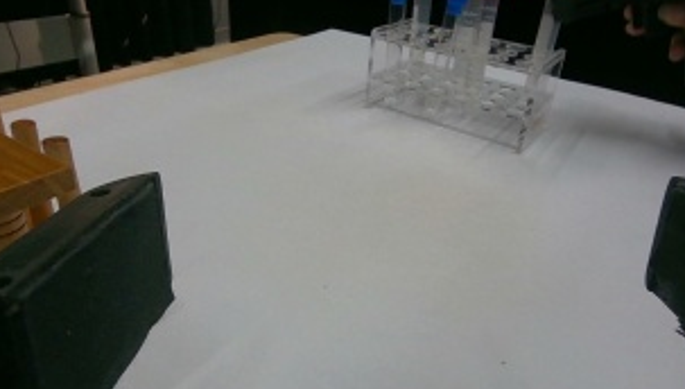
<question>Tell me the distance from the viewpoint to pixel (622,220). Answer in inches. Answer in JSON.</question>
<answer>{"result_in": 12.7}</answer>
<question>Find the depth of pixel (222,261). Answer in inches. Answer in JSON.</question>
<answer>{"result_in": 10.3}</answer>
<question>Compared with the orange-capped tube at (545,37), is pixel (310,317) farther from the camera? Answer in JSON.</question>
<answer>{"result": false}</answer>
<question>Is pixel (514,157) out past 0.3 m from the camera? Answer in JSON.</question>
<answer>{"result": true}</answer>
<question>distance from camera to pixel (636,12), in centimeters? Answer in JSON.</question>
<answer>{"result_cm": 38.9}</answer>
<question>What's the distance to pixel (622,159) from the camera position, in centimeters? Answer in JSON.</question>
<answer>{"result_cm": 40.5}</answer>
